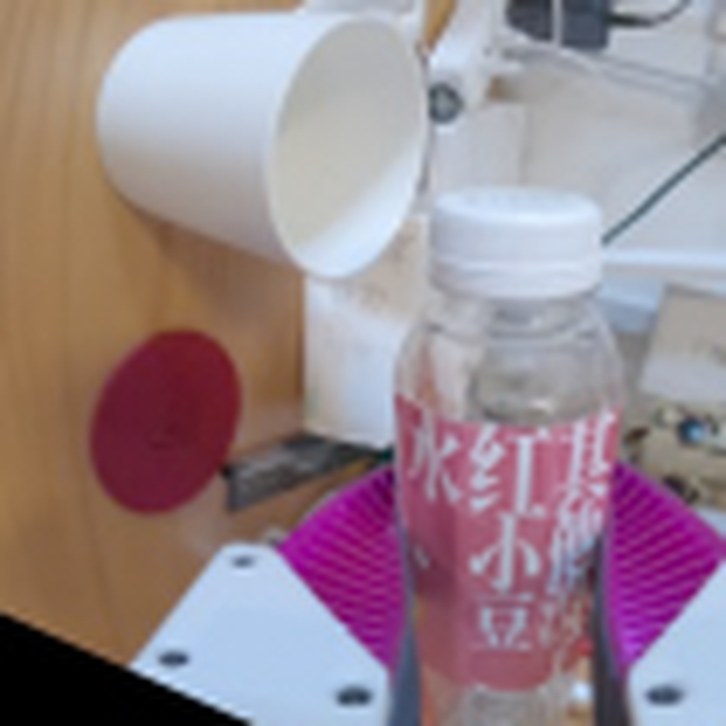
the point at (515, 618) camera range (mm): 121
z offset the point at (591, 169) from the point at (522, 653) (mm): 298
the point at (224, 577) distance from viewpoint (mm): 107
distance from camera to the point at (591, 494) (mm): 110
the point at (591, 169) to the point at (528, 280) straight line (mm): 381
sensor-to-point at (528, 280) distance (mm): 98
